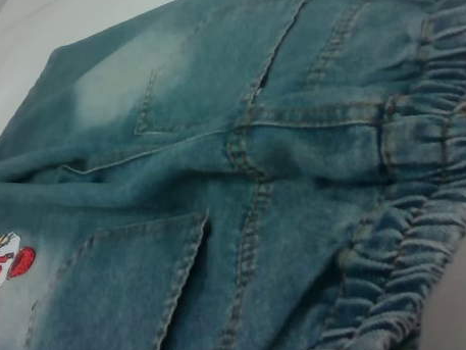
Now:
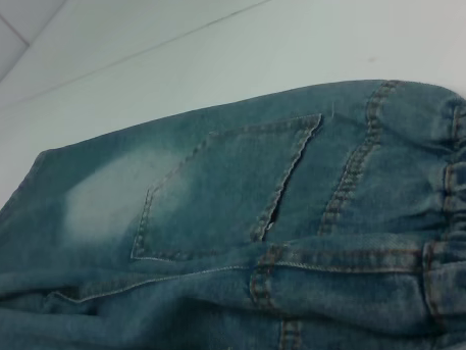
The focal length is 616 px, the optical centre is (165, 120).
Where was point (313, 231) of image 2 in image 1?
[300, 87]
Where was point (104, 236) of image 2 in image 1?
[111, 117]
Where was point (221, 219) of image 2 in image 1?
[217, 88]
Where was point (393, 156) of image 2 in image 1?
[380, 9]
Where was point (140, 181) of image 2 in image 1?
[144, 64]
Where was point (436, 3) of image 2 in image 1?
out of view
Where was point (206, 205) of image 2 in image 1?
[204, 78]
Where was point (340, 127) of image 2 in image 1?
out of view
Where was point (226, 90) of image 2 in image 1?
out of view
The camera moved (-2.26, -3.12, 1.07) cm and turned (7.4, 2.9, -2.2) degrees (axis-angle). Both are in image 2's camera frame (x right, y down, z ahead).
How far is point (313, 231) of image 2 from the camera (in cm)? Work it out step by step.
Match in image 1: (300, 87)
Lens distortion: small
With the camera's turn undone = (300, 87) rotated by (-7.4, -2.9, 2.2) degrees = (267, 171)
Parallax in y = 171 − 231 = -60 px
Pixels from centre = 171 − 120 = 51 px
Depth = (focal length × move down − pixels from centre × move ahead) / parallax = (616 × (-3.12) − 51 × 1.07) / (-60) = (-1921.92 − 54.57) / (-60) = -1976.49 / (-60) = 32.9 cm
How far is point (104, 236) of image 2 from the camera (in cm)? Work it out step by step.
Match in image 1: (111, 117)
Lens distortion: small
With the camera's turn undone = (111, 117) rotated by (-7.4, -2.9, 2.2) degrees = (77, 194)
Parallax in y = 194 − 236 = -42 px
Pixels from centre = 194 − 120 = 74 px
Depth = (focal length × move down − pixels from centre × move ahead) / parallax = (616 × (-3.12) − 74 × 1.07) / (-42) = (-1921.92 − 79.18) / (-42) = -2001.1 / (-42) = 47.6 cm
